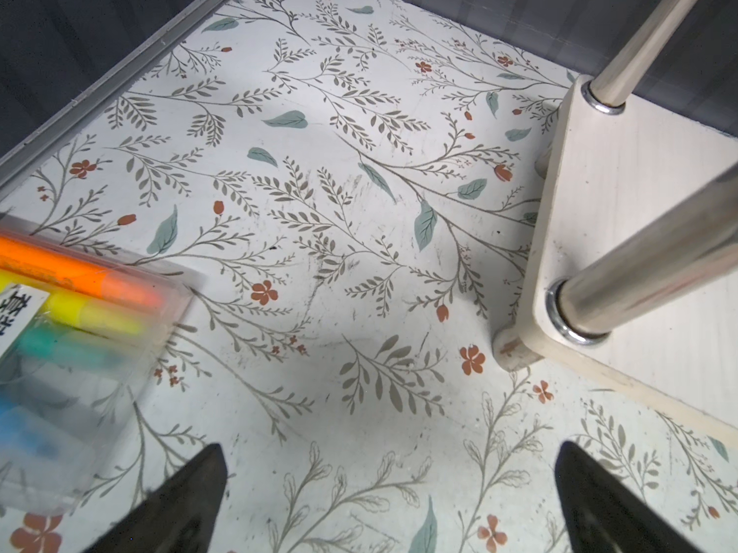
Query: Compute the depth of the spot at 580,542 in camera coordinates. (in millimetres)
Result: 80 mm.
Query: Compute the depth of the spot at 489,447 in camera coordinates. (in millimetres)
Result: 176 mm.
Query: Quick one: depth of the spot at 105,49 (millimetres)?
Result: 312 mm.
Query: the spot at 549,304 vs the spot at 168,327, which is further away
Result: The spot at 168,327.
